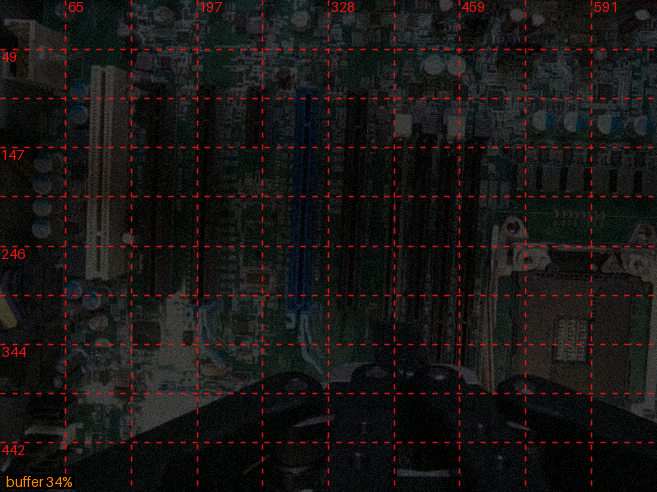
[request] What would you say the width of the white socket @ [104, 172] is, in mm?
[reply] 15 millimeters, roughly.
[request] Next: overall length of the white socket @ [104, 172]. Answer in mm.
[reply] It measures roughly 84 millimeters.
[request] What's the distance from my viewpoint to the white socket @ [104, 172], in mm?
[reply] Looks like 193 millimeters.
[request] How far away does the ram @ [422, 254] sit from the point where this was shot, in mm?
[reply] Roughly 205 millimeters from the viewpoint.
